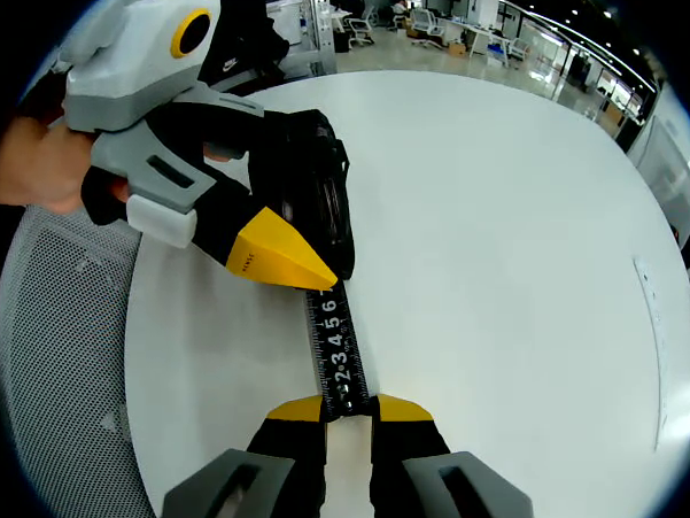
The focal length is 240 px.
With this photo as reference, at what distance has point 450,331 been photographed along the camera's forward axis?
134 mm

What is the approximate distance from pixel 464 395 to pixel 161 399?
0.700ft

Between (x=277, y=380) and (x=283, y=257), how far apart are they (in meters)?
0.081

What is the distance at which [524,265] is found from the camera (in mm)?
149

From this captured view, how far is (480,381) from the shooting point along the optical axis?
117 millimetres

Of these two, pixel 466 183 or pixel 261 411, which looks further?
pixel 466 183

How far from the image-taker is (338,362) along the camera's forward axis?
0.108m

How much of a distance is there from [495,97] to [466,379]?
427 mm

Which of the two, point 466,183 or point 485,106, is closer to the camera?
point 466,183

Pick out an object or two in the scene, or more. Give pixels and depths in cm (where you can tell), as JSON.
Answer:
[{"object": "numbered blade", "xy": [334, 345], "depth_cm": 11.2}, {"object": "grey mesh chair", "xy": [49, 363]}, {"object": "case", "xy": [316, 202], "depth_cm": 11.3}]

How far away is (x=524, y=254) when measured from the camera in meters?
0.153

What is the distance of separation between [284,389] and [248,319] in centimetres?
5.1

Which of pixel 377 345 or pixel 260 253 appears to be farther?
pixel 377 345

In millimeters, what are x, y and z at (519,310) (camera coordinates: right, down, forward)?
(121, 34, 134)

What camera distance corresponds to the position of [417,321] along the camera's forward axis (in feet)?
0.456

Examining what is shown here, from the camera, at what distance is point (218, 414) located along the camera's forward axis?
11.8cm

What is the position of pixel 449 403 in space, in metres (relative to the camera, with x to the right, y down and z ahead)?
(0.061, 0.084, 0.114)

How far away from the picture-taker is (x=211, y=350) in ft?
0.454
